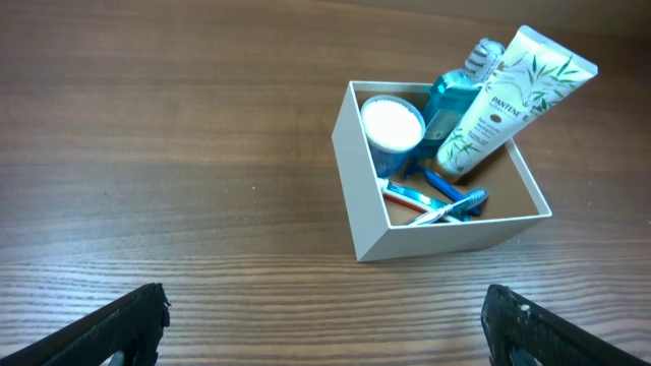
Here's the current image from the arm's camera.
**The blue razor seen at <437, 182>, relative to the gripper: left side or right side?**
Right

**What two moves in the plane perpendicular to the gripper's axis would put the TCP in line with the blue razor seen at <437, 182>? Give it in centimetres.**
Right: 15.0 cm, down: 12.0 cm

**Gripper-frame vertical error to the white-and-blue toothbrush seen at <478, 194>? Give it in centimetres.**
Down: 12.3 cm

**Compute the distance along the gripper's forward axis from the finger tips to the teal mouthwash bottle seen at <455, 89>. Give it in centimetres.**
Roughly 30.7 cm

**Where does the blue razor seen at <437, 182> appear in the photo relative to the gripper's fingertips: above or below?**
Above

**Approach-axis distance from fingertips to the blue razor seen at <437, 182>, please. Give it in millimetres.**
Roughly 326 mm

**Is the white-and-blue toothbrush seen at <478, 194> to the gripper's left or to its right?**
Right

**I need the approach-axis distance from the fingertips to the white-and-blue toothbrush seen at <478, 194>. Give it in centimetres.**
Roughly 29.7 cm

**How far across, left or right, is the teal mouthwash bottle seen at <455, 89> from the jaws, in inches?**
Right: 5.7 in

